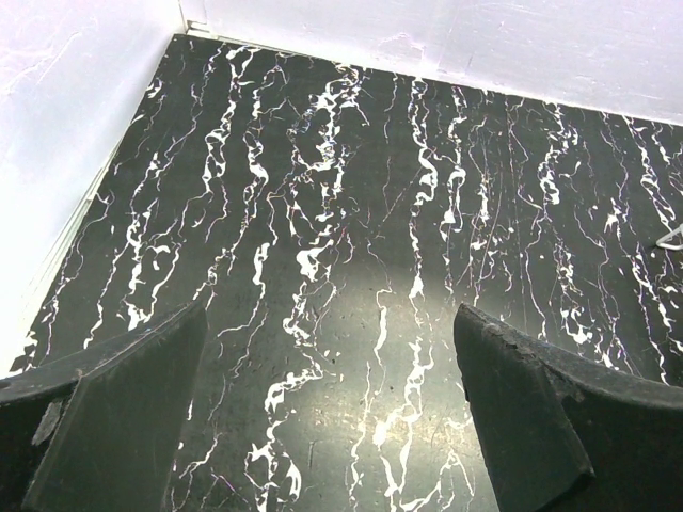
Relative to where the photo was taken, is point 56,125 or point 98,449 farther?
point 56,125

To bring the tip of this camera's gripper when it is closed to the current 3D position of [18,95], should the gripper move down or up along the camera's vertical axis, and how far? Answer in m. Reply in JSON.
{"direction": "up", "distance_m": 0.170}

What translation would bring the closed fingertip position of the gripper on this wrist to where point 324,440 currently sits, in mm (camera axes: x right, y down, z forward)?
(-6, 149, 236)

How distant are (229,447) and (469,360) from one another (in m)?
0.306

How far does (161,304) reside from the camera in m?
0.427

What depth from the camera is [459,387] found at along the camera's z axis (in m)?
0.422

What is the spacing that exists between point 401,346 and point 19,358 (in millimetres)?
368

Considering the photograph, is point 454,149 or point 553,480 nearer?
point 553,480

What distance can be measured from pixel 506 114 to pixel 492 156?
93mm

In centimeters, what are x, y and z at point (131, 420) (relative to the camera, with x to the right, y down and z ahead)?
(-4.0, 3.2, 8.1)

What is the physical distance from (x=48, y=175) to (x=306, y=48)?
39.8 centimetres

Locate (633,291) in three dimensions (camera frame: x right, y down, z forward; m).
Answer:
(0.361, 0.039, 0.498)

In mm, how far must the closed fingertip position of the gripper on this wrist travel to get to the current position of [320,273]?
315

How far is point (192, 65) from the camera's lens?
1.945 feet

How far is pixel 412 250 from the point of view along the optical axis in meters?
0.492

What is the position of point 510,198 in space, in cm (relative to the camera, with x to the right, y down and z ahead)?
(23.1, -7.8, 54.4)

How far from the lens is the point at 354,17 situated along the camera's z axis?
0.594 metres

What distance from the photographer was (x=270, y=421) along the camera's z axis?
1.271 feet

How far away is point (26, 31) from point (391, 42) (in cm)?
45.1

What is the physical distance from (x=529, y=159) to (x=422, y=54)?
0.224 metres

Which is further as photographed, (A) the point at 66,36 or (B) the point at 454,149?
(B) the point at 454,149

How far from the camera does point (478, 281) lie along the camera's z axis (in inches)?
18.97

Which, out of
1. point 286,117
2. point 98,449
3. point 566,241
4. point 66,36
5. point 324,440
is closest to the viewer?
point 98,449

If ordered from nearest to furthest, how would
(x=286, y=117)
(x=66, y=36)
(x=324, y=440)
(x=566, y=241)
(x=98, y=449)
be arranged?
(x=98, y=449)
(x=324, y=440)
(x=66, y=36)
(x=566, y=241)
(x=286, y=117)

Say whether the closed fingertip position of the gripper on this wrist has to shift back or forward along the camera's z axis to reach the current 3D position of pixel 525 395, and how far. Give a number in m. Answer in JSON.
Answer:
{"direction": "back", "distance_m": 0.047}

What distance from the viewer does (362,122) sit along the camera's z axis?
578mm

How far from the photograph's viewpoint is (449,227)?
1.678ft
